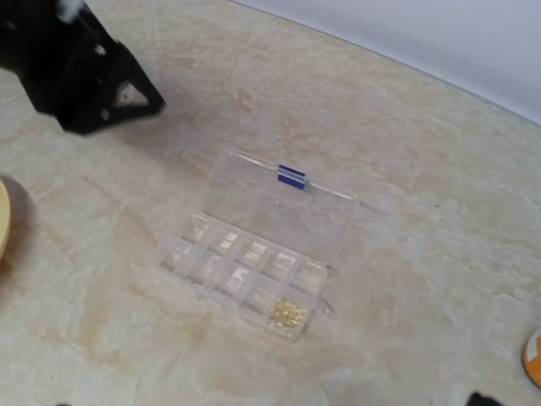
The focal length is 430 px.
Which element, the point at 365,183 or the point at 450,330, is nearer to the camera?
the point at 450,330

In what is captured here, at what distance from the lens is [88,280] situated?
32.9cm

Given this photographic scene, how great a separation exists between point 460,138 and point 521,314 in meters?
0.218

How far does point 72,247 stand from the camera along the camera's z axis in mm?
350

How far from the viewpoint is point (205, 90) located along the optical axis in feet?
1.664

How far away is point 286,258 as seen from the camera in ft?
1.142

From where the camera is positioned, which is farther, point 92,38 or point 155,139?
point 155,139

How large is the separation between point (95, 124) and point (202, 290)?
0.146 metres

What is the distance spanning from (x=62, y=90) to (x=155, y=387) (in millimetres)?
206

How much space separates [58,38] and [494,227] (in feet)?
1.274

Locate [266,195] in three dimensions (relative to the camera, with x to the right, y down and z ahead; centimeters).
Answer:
(0.0, -0.7, 39.3)

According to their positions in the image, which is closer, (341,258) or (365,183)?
(341,258)

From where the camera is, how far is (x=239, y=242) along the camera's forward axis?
35.8cm

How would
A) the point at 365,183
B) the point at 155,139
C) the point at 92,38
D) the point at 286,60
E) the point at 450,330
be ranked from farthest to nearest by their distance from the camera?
the point at 286,60
the point at 155,139
the point at 365,183
the point at 450,330
the point at 92,38

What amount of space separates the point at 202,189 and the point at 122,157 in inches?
3.82

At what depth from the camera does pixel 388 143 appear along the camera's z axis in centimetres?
44.6

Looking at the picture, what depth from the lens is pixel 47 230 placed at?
0.362 m

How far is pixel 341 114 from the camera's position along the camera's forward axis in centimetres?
47.7

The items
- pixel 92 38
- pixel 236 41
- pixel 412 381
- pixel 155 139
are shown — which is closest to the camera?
pixel 92 38

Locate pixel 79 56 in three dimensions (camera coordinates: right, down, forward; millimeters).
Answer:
(-116, -92, 249)

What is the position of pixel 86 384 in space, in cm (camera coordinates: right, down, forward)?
(-12.5, 12.6, 27.3)

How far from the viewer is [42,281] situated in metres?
0.327

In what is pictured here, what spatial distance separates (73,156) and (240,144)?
176mm
